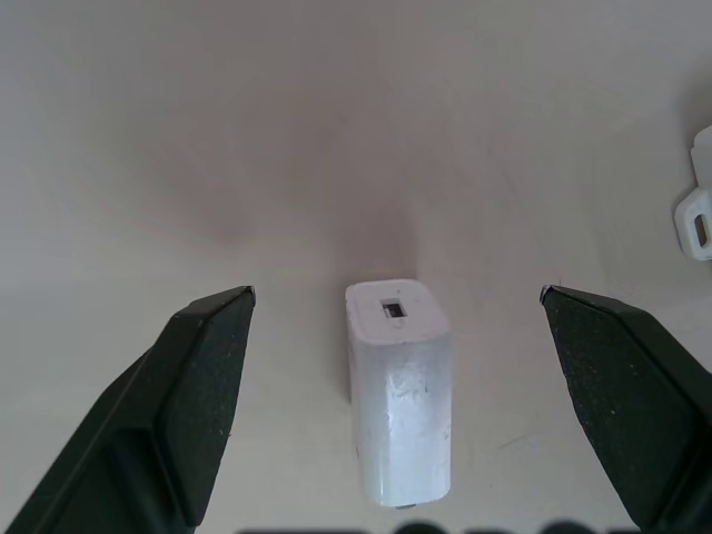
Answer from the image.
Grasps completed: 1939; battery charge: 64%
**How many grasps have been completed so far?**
So far, 1939 grasps have been completed.

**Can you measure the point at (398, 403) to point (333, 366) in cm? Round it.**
3cm

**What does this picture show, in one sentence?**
It shows a white, rounded block-like object with a small dark opening, sitting on a pale surface between two black gripper fingers.

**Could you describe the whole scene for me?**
A glossy white block-like object with rounded edges and a small dark rectangular opening in its top stands on a pale, plain surface. Two black gripper fingers reach in from the lower left and lower right, on either side of it. Part of another white object with a slot in it shows at the right edge.

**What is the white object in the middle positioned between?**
The two black gripper fingers

